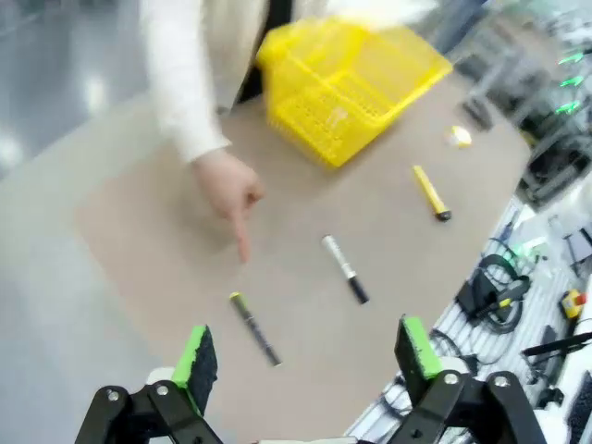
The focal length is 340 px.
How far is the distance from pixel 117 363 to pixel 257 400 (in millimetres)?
1035

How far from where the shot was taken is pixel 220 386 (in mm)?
456

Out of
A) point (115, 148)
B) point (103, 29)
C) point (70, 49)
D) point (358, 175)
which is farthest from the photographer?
point (103, 29)

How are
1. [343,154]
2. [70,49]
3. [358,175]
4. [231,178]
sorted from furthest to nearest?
[70,49]
[358,175]
[343,154]
[231,178]

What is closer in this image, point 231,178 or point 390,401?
point 231,178

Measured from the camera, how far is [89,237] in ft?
1.643

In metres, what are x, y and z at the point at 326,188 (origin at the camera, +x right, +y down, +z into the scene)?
(0.062, -0.073, 0.650)

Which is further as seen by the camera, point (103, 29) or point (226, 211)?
point (103, 29)

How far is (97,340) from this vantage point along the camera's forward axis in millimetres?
1188

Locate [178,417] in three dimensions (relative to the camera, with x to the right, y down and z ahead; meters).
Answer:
(-0.037, 0.061, 0.090)

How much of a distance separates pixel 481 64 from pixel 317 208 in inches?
106.20

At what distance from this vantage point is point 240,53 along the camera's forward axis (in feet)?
2.059

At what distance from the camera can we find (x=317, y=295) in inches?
21.75

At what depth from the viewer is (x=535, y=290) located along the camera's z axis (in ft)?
2.792

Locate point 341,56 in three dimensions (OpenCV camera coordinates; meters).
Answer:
(0.117, -0.417, 0.750)

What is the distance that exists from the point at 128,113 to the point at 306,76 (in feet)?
5.236

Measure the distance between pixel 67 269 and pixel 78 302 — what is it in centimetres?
16.2

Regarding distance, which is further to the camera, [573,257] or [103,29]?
[103,29]

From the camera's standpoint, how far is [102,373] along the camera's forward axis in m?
1.139

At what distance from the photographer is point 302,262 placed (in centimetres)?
57.2

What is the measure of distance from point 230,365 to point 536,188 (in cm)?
257.1

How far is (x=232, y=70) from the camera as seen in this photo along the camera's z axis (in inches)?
26.20

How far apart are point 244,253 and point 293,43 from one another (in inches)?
16.13
